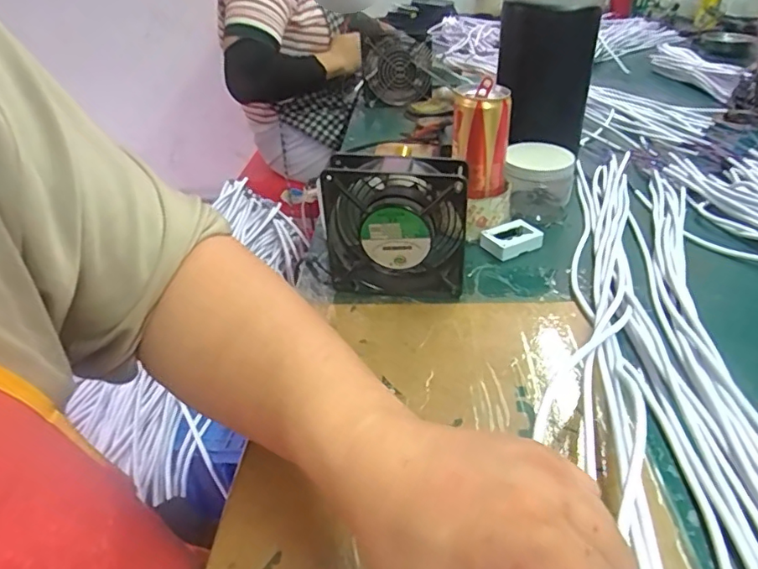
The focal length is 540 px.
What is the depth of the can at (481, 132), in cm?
55.5
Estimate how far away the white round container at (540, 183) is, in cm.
62.7
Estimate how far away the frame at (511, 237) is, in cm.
56.9
